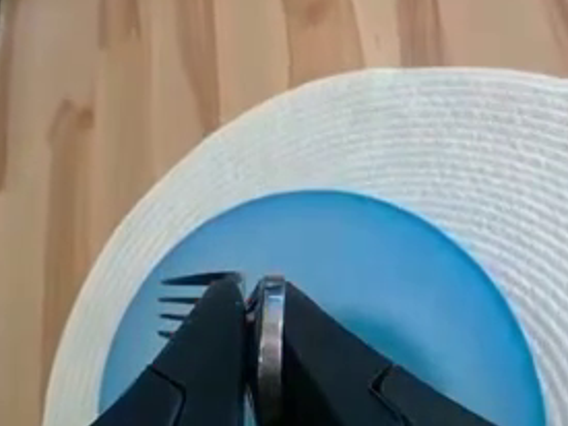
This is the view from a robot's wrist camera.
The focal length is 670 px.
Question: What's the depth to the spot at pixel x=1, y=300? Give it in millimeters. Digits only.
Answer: 398

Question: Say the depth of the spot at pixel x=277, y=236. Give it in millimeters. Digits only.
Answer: 290

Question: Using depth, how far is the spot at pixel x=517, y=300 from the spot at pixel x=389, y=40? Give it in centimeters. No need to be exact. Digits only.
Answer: 15

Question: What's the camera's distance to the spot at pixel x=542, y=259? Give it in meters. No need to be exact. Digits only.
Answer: 0.30

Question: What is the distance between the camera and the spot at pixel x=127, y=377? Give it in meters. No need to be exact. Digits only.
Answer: 0.29

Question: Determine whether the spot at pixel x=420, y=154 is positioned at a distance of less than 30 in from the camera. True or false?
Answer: True.

